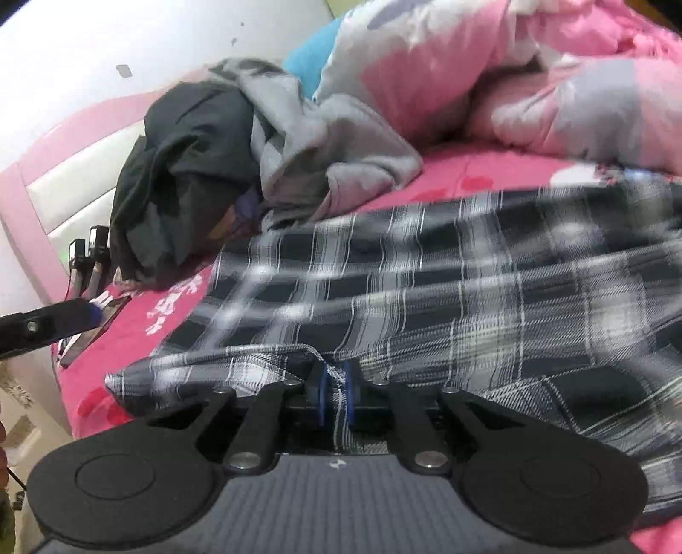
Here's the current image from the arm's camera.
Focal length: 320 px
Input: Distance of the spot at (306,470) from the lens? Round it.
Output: From where the picture was taken, the spot at (306,470) is about 5 centimeters away.
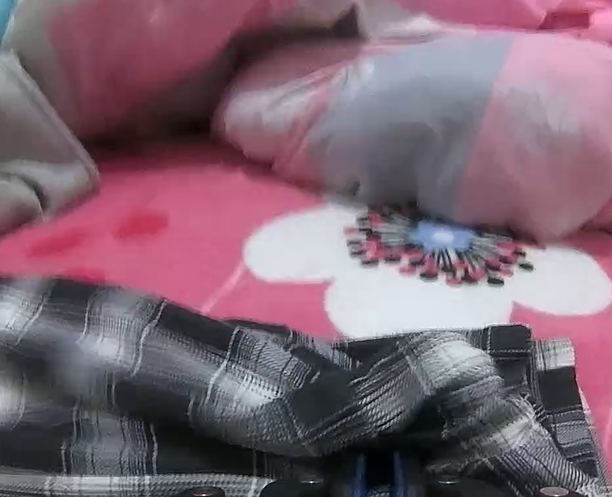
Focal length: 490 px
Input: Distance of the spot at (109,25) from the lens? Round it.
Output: From where the picture was taken, the spot at (109,25) is about 40 centimeters away.
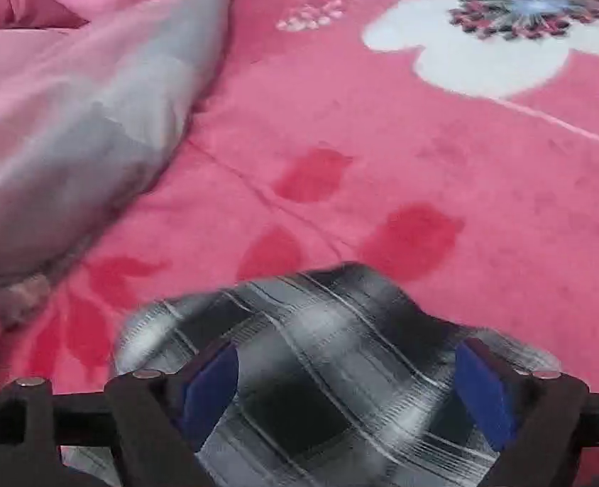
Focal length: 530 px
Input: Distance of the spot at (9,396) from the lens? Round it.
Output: From where the picture was taken, the spot at (9,396) is about 8 centimeters away.
